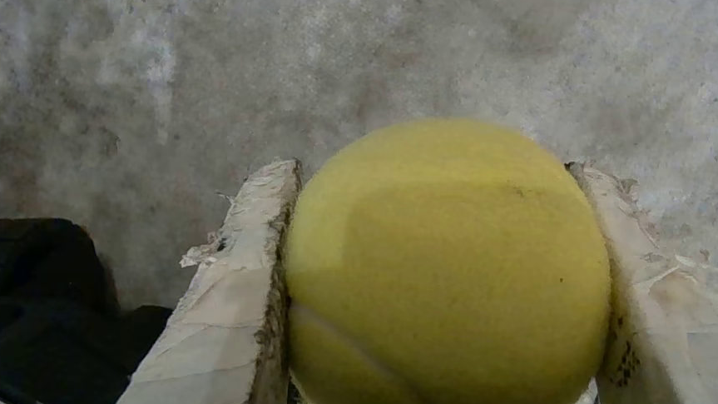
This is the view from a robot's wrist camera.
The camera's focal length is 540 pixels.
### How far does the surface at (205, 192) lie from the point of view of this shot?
~48.3 centimetres

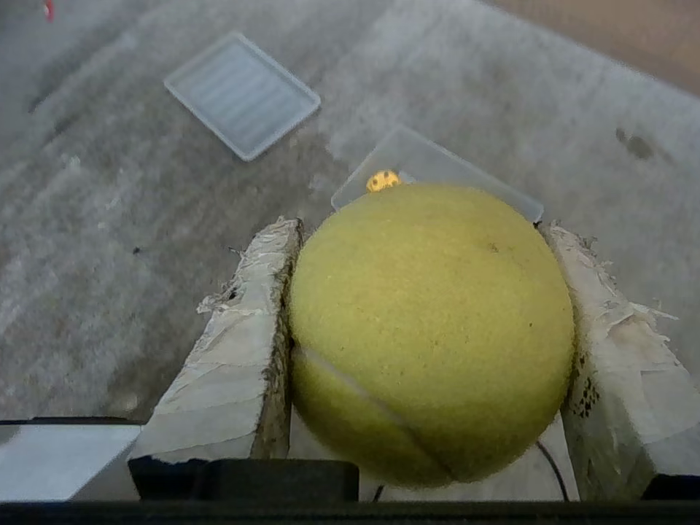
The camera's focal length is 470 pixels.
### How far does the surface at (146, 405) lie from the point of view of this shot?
~67.8 centimetres

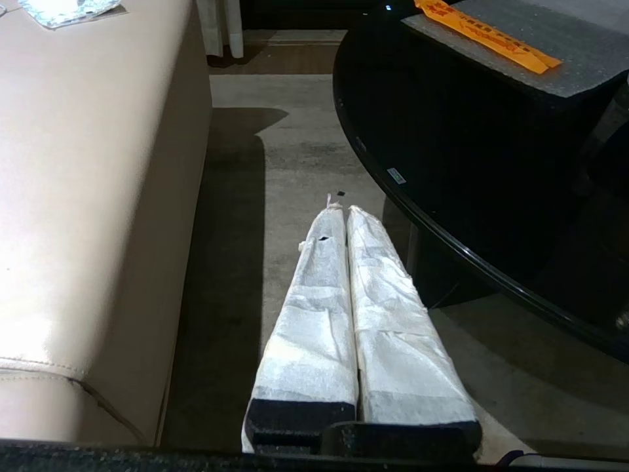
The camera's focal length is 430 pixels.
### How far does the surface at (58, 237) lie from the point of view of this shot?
~39.2 centimetres

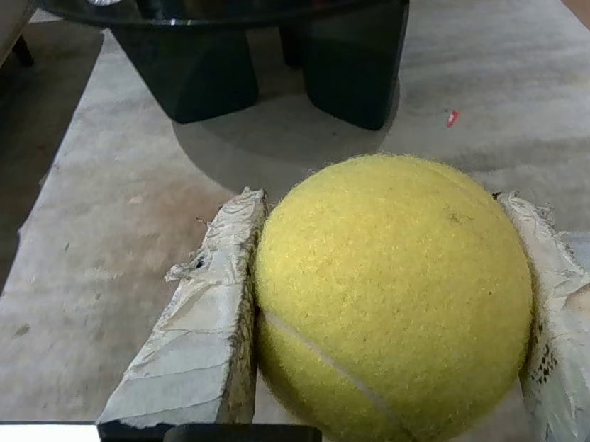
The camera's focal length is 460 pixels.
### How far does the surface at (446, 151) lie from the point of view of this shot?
~102.5 centimetres

